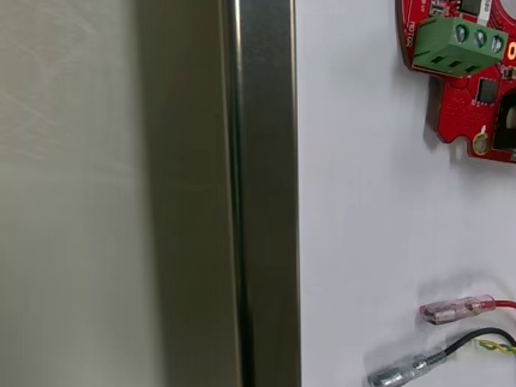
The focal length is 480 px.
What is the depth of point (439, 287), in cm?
15.0
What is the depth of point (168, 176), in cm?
10.4
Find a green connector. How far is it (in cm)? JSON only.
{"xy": [456, 47], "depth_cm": 11.7}
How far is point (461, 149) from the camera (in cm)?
14.2
